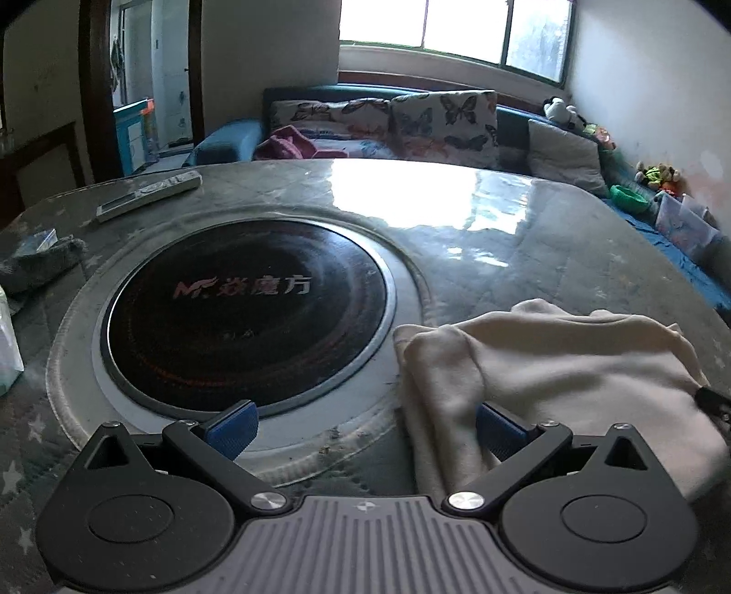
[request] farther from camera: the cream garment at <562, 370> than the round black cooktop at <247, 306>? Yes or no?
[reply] No.
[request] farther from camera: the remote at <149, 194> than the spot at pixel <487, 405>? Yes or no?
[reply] Yes.
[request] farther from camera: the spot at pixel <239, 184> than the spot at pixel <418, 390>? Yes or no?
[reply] Yes.
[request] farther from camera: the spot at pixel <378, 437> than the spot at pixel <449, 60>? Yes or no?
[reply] No.
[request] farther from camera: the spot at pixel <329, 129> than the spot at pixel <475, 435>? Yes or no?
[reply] Yes.
